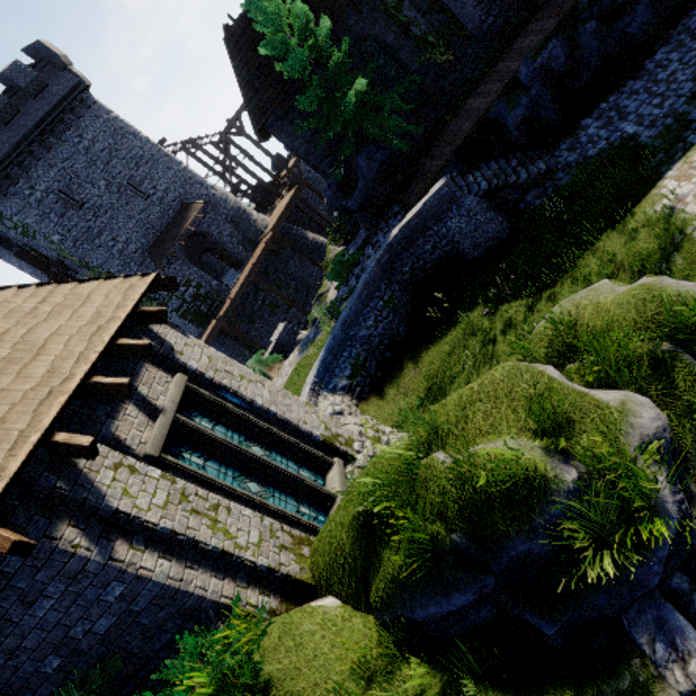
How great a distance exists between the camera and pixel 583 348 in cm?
676

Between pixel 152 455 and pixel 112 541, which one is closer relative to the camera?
pixel 112 541

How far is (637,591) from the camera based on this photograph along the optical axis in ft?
14.9

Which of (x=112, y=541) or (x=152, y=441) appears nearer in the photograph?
(x=112, y=541)

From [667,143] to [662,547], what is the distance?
11.7m

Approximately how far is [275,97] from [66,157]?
17.8 m

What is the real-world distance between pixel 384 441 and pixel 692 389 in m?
7.87

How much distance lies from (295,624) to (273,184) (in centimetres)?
4627

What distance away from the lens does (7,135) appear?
31511mm

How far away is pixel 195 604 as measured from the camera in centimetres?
672

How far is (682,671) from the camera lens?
160 inches

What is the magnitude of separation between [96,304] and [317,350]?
393 inches

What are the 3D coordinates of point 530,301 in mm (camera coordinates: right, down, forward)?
(5038, -1259, 13252)

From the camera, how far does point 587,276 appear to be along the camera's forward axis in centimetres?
1171

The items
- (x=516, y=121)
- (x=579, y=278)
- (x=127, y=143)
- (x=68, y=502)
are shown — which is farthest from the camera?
(x=127, y=143)

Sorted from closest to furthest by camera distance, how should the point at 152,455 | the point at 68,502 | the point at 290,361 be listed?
the point at 68,502, the point at 152,455, the point at 290,361

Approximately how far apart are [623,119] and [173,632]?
54.7 feet

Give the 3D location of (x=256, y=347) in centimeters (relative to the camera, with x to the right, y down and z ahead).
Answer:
(-588, -3, 3420)

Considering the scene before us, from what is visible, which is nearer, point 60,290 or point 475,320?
point 60,290

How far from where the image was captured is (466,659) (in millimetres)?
5548

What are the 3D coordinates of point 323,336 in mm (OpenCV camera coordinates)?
(-824, -438, 19362)

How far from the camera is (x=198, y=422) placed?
9.54 metres

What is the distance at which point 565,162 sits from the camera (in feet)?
51.4
